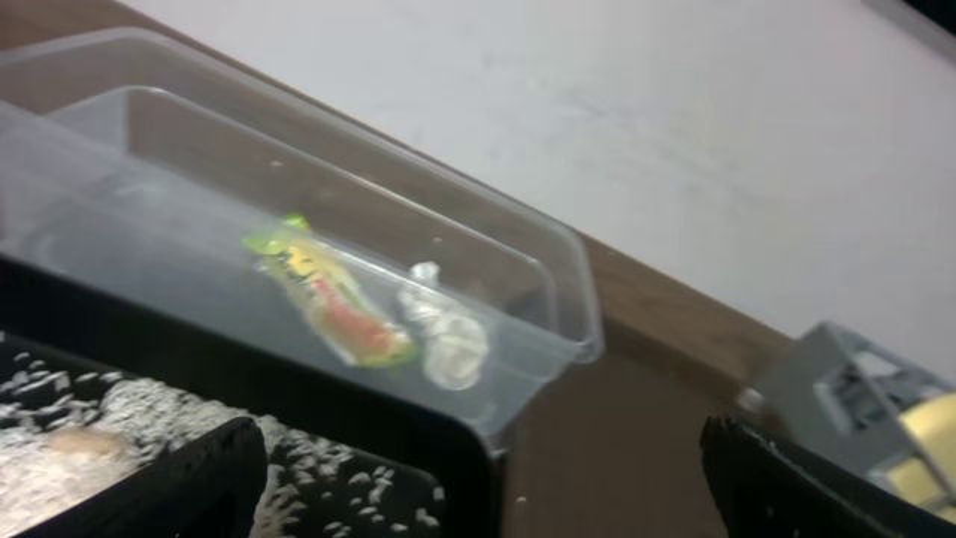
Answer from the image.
Operator: In the left-right direction, how far is the snack wrapper at <374, 344> from the fingers? Tell me briefly.
Robot: 5.7 cm to the left.
Operator: Along the approach vector, what's the offset from the TCP to the snack wrapper at <374, 344>? Tell me briefly.
Robot: Estimated 14.5 cm.
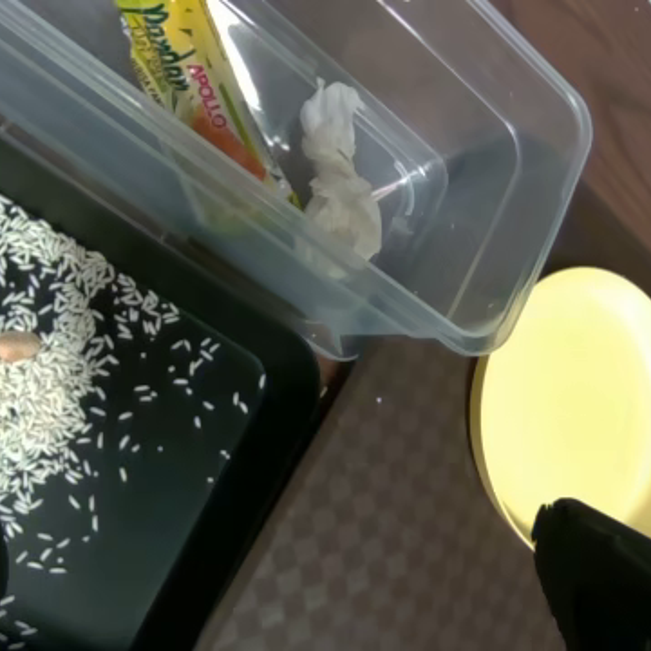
Operator: In the left-right direction, how far is the yellow plate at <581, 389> from the fingers? Tell me briefly.
Robot: 20.5 cm to the right.
Operator: Along the approach vector, what's the offset from the TCP to the yellow plate? Tell me briefly.
Robot: Estimated 25.3 cm.
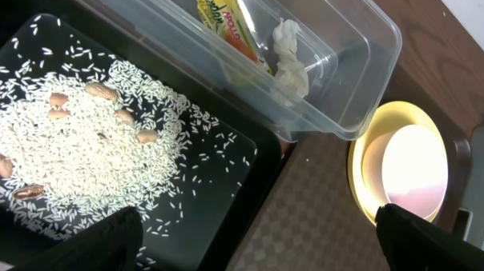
Operator: In the left-right direction, how far is the yellow plate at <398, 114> from the fingers? Tell me briefly.
Robot: 20.3 cm to the right.
Operator: Along the approach vector, what's the offset from the TCP to the yellow plate? Tell me briefly.
Robot: Estimated 27.2 cm.
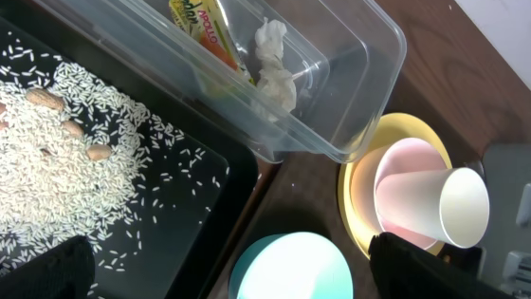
Operator: In the left-right direction, how far is the light blue bowl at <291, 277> from the fingers? Tell me briefly.
Robot: 6.1 cm to the right.
Operator: Along the approach vector, what's the offset from the TCP to the white cup? Tell me briefly.
Robot: Estimated 15.8 cm.
